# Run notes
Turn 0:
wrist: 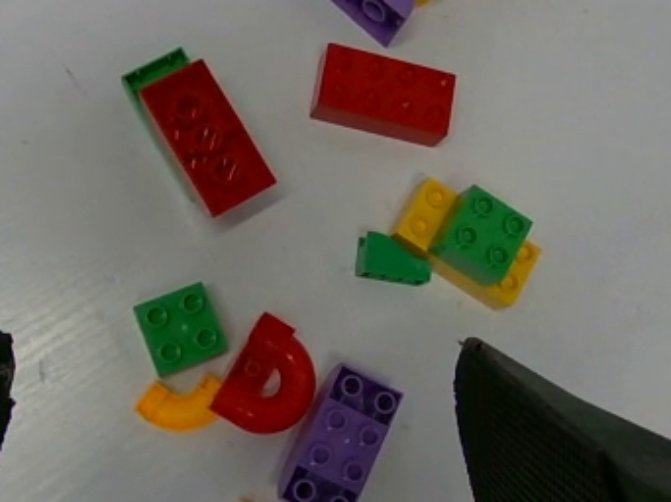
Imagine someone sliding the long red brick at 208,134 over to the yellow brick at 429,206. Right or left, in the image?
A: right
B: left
A: right
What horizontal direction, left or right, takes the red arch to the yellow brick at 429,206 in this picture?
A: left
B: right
B: right
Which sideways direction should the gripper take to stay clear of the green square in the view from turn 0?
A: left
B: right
B: right
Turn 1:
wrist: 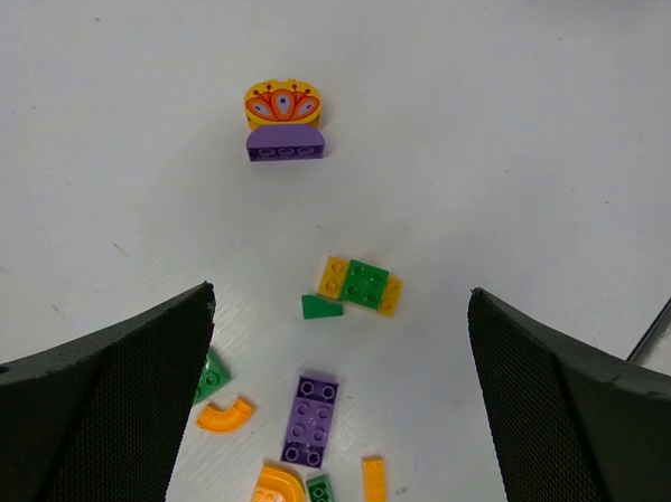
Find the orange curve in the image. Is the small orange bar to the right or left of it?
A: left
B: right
B: right
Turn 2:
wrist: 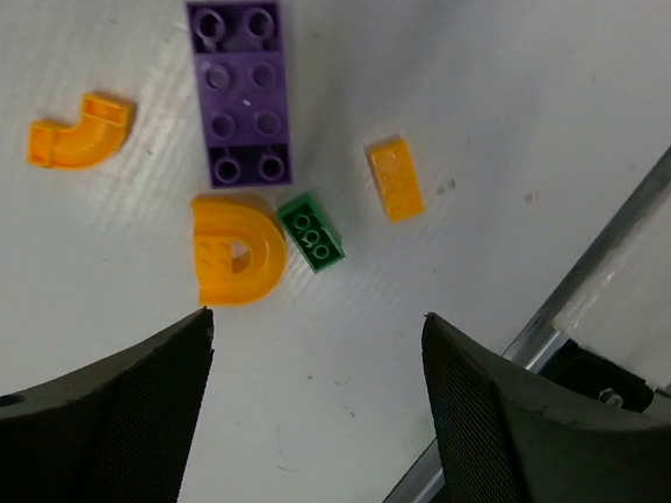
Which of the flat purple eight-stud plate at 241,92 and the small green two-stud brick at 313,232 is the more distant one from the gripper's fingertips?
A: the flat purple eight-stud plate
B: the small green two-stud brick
A: the flat purple eight-stud plate
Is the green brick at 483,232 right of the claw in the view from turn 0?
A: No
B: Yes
B: Yes
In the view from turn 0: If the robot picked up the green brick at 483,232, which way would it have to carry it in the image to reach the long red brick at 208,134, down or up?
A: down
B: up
B: up
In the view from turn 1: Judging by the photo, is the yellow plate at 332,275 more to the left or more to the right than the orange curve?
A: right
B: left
A: right
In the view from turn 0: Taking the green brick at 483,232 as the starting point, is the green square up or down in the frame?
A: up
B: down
B: down
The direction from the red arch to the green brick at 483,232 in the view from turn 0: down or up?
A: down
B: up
B: up
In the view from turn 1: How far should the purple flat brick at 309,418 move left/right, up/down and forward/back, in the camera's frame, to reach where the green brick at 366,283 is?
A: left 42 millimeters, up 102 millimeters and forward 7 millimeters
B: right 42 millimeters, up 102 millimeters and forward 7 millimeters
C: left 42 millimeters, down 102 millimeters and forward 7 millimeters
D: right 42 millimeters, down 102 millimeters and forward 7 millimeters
B: right 42 millimeters, up 102 millimeters and forward 7 millimeters
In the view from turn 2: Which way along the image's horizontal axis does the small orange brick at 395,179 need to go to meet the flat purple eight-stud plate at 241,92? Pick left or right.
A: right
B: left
B: left
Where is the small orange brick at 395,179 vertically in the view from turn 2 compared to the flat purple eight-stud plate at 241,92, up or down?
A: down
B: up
A: down
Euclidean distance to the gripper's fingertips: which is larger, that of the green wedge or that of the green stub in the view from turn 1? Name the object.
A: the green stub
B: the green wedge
A: the green stub
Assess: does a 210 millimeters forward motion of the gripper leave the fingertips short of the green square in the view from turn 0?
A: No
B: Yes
A: No
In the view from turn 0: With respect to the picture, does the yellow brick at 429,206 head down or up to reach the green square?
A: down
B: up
A: down
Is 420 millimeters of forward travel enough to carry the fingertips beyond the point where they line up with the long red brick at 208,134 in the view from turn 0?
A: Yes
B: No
A: Yes
